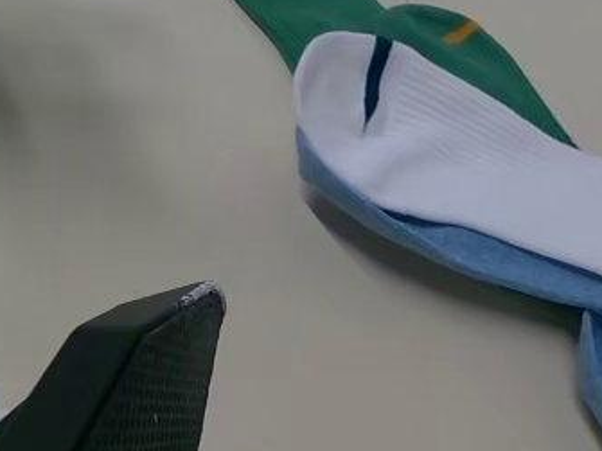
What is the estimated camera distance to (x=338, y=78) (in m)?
0.298

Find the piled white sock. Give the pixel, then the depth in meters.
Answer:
(532,171), 0.288 meters

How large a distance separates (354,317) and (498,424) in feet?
0.192

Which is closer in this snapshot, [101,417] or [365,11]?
[101,417]

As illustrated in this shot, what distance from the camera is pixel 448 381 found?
22.3cm

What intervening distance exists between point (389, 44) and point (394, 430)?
0.562 ft

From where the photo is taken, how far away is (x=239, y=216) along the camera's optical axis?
10.48 inches

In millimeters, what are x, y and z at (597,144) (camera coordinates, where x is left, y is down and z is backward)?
(-148, -41, -338)

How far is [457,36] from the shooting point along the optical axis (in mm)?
380

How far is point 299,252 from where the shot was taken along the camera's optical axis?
0.843 feet

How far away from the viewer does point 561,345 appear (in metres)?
0.239

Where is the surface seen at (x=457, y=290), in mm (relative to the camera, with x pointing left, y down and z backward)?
(-57, 24, -253)

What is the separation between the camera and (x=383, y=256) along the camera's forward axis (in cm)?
26.1

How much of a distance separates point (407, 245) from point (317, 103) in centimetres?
7.7

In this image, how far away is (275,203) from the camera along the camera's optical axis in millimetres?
274

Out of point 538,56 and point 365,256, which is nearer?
point 365,256

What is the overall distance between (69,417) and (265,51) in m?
0.307

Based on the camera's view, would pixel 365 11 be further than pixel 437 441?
Yes
